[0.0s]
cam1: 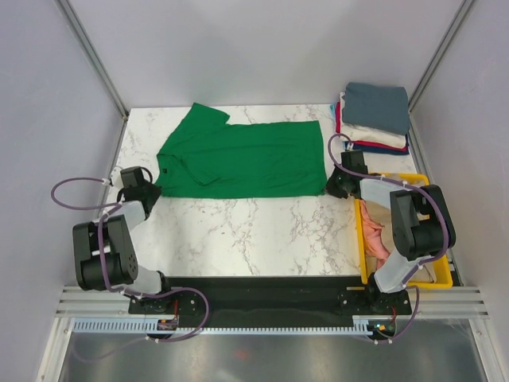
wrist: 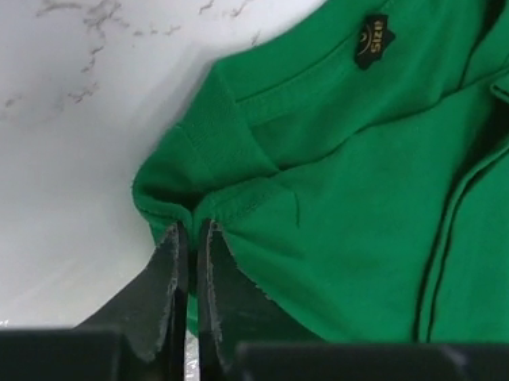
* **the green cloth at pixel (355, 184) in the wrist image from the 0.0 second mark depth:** 20.4 centimeters
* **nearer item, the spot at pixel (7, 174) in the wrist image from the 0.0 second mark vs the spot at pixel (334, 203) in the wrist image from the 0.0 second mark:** The spot at pixel (7, 174) in the wrist image from the 0.0 second mark
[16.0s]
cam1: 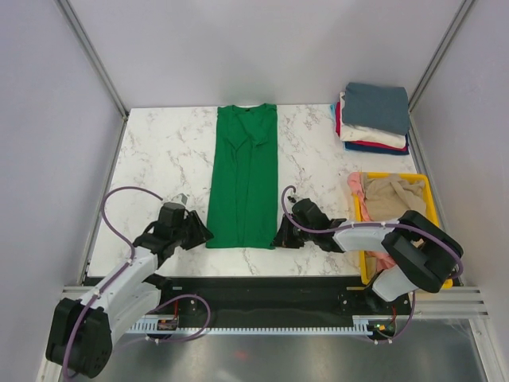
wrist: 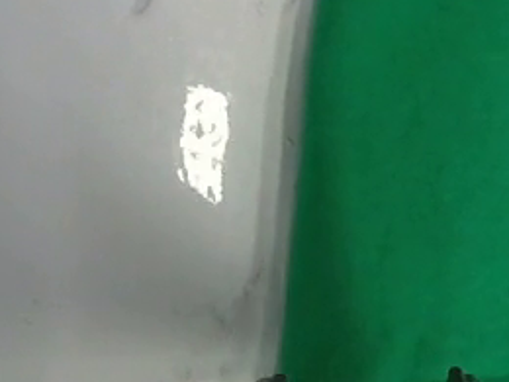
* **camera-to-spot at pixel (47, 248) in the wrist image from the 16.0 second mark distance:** 13.8 centimeters
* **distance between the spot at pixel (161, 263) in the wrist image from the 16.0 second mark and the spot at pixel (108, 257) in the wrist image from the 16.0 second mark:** 1.0 centimeters
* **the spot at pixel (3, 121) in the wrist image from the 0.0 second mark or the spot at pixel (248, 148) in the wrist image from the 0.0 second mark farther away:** The spot at pixel (248, 148) in the wrist image from the 0.0 second mark
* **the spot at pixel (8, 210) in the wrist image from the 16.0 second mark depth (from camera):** 13.5 centimeters
